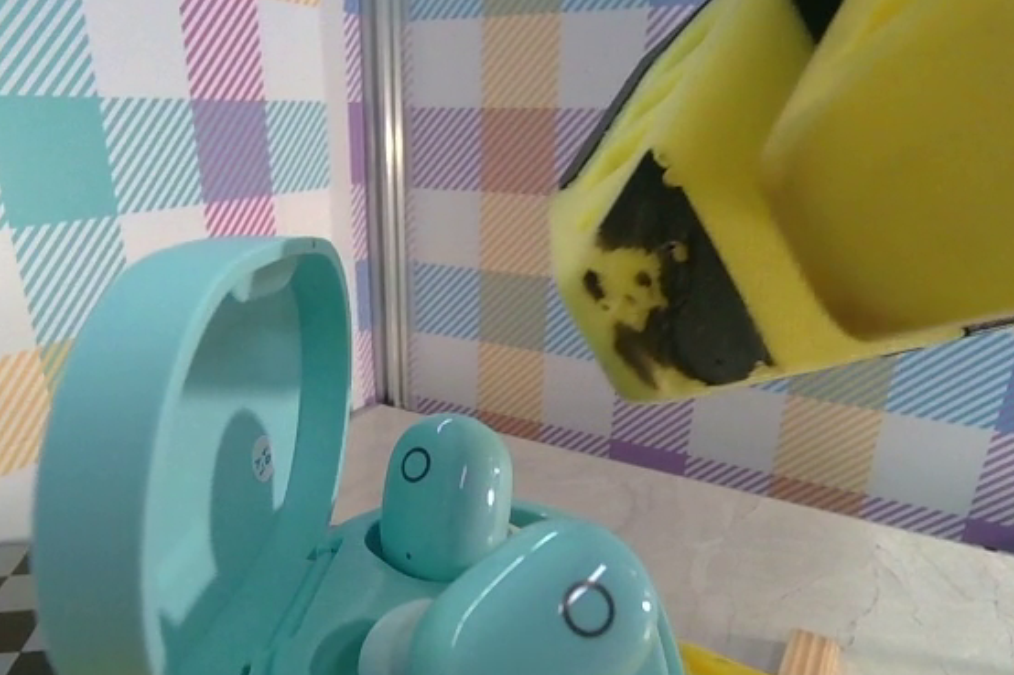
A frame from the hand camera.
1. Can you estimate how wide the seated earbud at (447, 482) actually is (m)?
Just about 0.017 m.
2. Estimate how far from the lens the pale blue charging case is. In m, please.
Close to 0.065 m.
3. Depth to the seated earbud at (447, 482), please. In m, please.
About 0.092 m.
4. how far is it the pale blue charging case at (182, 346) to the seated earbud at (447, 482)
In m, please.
Best guess: 0.039 m.
